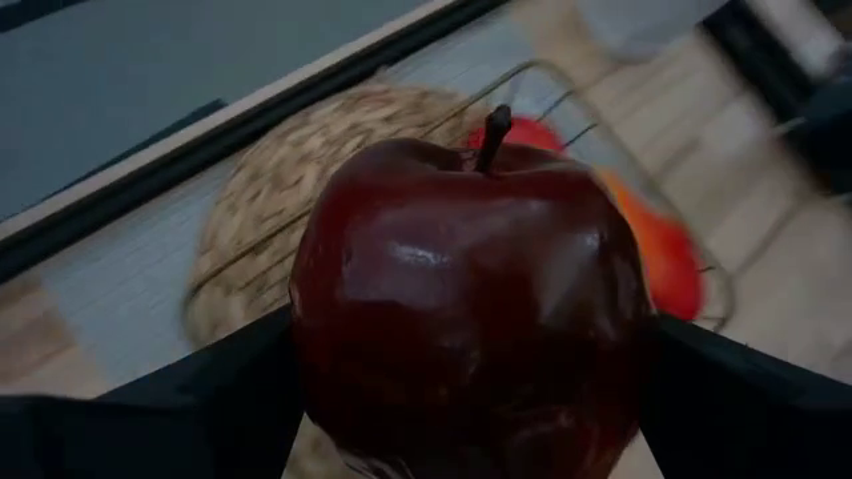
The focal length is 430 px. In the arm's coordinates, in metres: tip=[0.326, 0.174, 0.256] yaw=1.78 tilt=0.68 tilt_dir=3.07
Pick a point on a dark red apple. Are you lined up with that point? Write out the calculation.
Dark red apple: pixel (465, 300)
Spot straight below the gripper: (468, 318)
Offset right in the image ≈ -0.013 m
Offset up in the image ≈ -0.002 m
Image right, in the arm's axes = (cos(yaw), sin(yaw)) = (cos(1.78), sin(1.78)) = (-0.208, 0.978)
Image up, in the arm's axes = (-sin(yaw), cos(yaw)) = (-0.978, -0.208)
Move = offset right × image right + offset up × image up = -0.013 × (-0.208, 0.978) + (-0.002) × (-0.978, -0.208) = (0.005, -0.012) m
Target = tip + move = (0.326, 0.174) + (0.005, -0.012) = (0.331, 0.162) m
Length of the move = √(0.005² + (-0.012)²) = 0.013 m
Lined up (within 0.02 m)? 0.013 < 0.02, so yes
